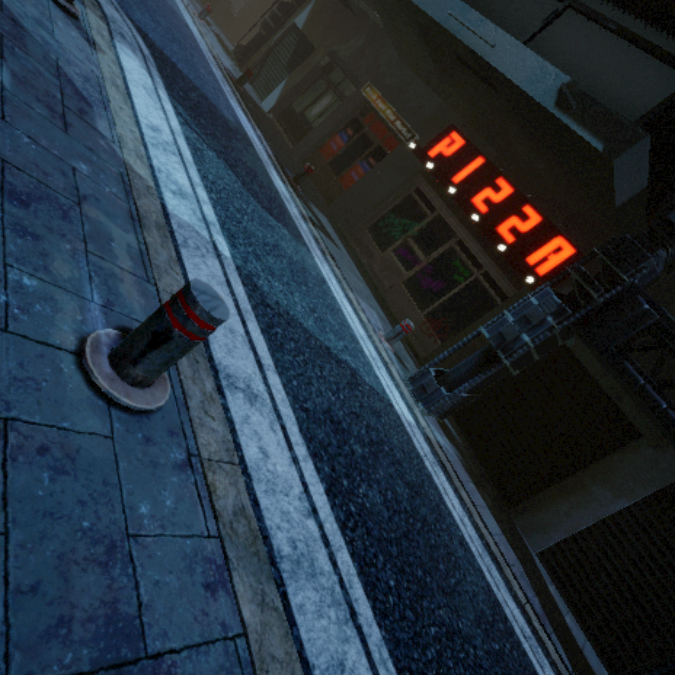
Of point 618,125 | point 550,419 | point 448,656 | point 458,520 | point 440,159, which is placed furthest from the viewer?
point 440,159

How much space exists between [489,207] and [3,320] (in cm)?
976

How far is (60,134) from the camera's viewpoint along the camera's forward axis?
326 centimetres

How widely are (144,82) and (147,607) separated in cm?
614

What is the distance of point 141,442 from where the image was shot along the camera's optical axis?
2054 mm

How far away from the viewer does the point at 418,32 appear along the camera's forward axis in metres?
10.4

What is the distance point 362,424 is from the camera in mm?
4662

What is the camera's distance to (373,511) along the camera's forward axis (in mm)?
3569

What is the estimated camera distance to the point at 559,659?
511 centimetres

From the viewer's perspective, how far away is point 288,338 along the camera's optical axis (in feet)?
14.6

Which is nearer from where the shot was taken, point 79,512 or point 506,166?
point 79,512

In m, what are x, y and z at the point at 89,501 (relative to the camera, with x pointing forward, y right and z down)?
(1.67, -0.90, 0.60)

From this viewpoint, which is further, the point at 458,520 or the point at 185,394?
the point at 458,520

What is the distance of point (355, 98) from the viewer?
1400cm

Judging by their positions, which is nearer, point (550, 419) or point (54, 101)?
point (54, 101)

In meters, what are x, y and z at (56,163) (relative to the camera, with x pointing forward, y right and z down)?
(2.97, -1.74, -1.06)

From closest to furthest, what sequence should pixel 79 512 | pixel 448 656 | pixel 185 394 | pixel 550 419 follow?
pixel 79 512 < pixel 185 394 < pixel 448 656 < pixel 550 419

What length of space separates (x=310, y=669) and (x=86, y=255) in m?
2.41

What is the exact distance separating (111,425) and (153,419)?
0.25 metres

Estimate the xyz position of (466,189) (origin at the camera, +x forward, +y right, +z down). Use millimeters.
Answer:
(10536, 2869, -3251)

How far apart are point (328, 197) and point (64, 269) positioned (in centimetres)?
1163

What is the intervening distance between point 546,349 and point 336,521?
5462mm

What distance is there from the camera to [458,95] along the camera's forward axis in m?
10.6
